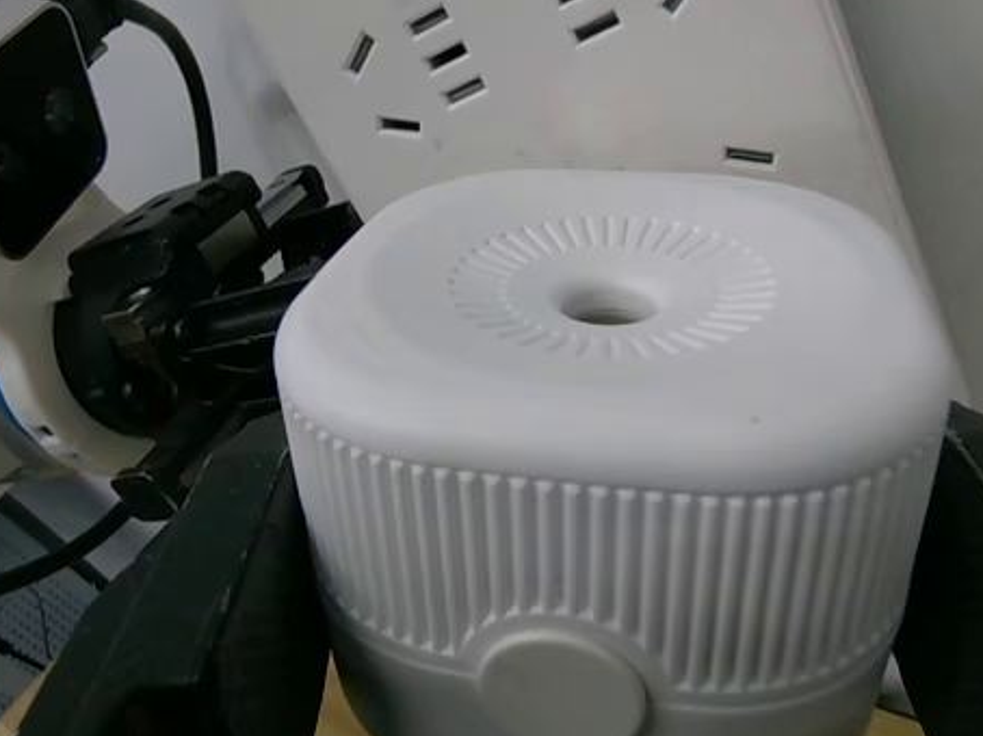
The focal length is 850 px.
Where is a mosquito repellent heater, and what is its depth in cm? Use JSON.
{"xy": [615, 472], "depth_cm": 5.8}
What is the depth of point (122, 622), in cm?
6.1
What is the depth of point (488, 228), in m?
0.092
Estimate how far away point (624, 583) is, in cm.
6.1
